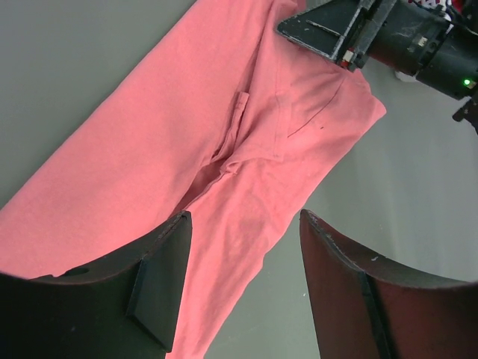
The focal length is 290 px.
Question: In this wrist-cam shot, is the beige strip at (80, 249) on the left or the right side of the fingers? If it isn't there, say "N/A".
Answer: N/A

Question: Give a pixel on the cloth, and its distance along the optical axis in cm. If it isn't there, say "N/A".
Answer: (224, 127), 32 cm

